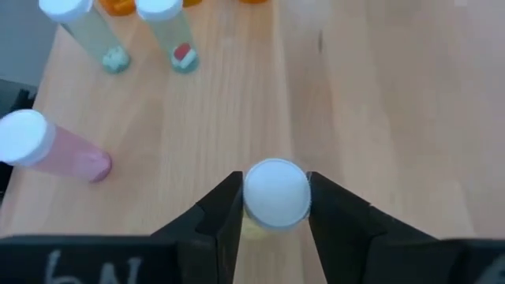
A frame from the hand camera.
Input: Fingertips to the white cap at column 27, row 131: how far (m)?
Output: 0.120 metres
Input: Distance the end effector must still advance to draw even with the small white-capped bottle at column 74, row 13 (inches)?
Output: 2.7 inches
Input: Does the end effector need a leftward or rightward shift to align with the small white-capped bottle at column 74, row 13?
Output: left
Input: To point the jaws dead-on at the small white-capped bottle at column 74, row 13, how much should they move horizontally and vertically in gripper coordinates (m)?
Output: 0.116 metres left; 0.074 metres up
